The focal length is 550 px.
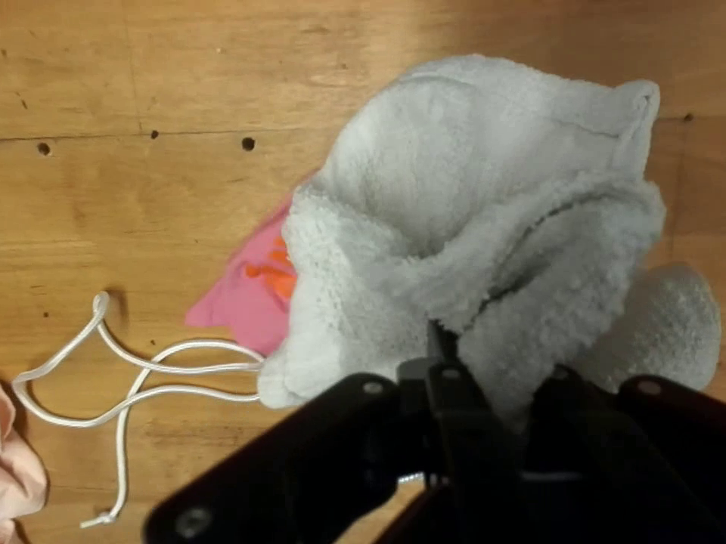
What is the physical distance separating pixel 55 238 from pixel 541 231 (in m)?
0.412

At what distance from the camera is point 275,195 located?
1.321 ft

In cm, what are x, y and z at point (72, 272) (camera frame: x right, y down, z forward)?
(-23.1, 0.0, 44.5)

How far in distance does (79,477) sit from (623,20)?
555 millimetres

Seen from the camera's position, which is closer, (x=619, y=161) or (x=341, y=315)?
(x=619, y=161)

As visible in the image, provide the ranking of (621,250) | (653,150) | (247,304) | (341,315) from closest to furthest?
(621,250), (341,315), (653,150), (247,304)

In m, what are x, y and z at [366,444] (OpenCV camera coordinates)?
(0.001, 0.036, 0.116)

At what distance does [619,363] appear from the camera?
0.141 m

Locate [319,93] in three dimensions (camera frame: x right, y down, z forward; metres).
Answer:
(-0.029, -0.122, 0.379)

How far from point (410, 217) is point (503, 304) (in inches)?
1.67

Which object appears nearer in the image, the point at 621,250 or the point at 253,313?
the point at 621,250

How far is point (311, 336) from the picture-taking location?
0.576 feet

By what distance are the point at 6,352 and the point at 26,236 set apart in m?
0.107

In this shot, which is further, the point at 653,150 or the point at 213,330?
the point at 213,330

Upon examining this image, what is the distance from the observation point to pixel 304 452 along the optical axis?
0.325 ft

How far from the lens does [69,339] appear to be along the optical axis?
0.462 metres

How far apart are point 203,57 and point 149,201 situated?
113 millimetres

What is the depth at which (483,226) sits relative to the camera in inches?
5.91

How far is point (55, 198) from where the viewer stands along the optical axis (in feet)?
1.411

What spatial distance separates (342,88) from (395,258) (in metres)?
0.243

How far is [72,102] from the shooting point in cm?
40.8

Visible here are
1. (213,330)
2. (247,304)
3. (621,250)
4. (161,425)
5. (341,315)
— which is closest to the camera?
(621,250)

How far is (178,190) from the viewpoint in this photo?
1.356ft
